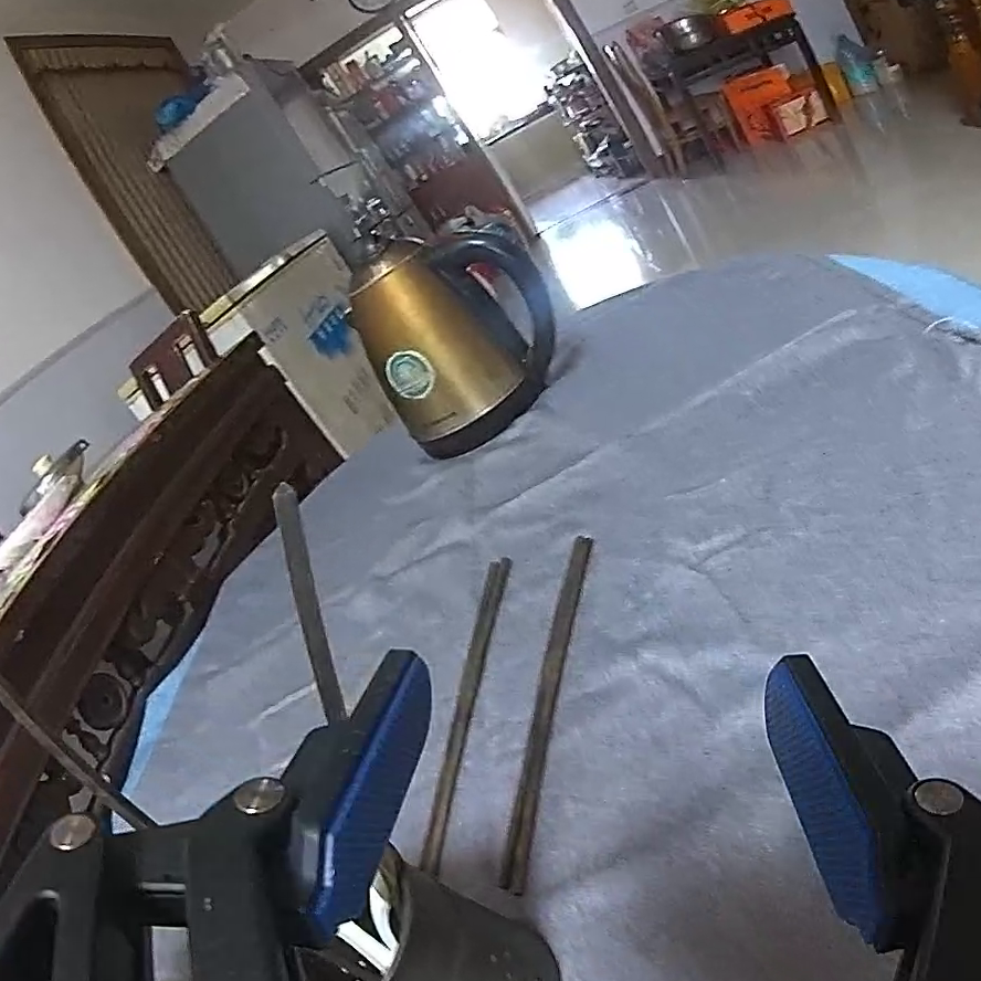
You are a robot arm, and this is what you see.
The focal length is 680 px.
the gold electric kettle width ... 188 mm
the thin metal utensil handle at (520,834) or the gold electric kettle farther away ... The gold electric kettle
3D dist the gold electric kettle at (459,376) to the thin metal utensil handle at (520,834) ... 453 mm
